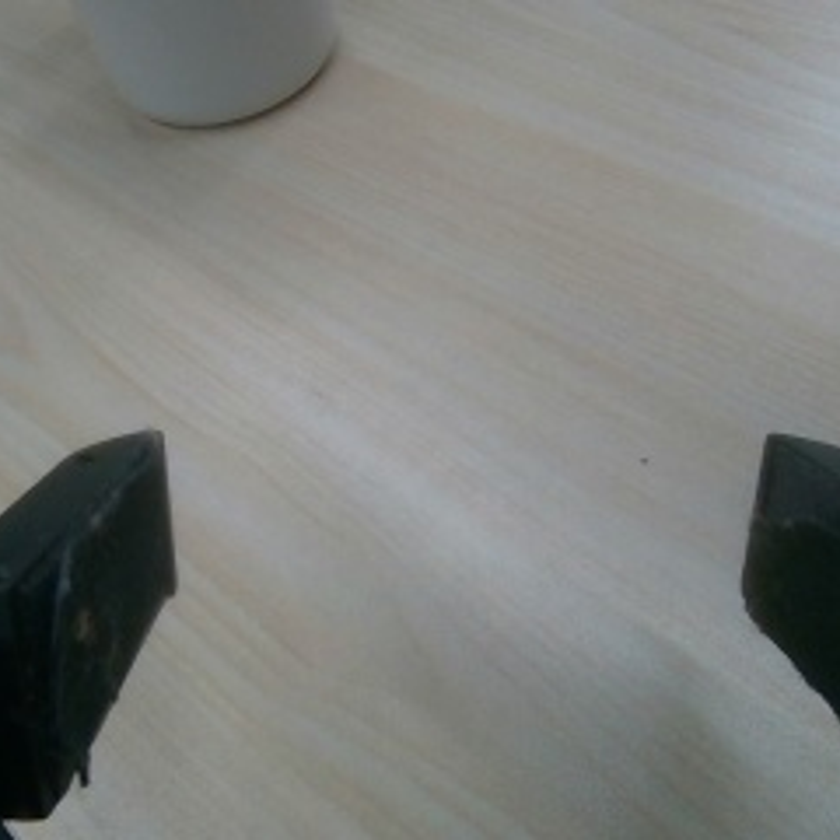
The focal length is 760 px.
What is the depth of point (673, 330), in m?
0.161
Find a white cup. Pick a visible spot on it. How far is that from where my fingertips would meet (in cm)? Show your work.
Where the fingertips would meet: pixel (447, 464), depth ≈ 11.2 cm
White cup: pixel (211, 61), depth ≈ 20.0 cm
Ahead = object depth − fingertip depth = 20.0 − 11.2 = 8.8 cm
Right of the fingertips ≈ -5.5 cm
Down from the fingertips ≈ -10.1 cm
Total distance = √(ahead² + right² + down²) = √(8.8² + (-5.5)² + (-10.1)²) = 14.5 cm
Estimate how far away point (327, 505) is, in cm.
15.1
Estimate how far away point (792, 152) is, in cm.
18.3
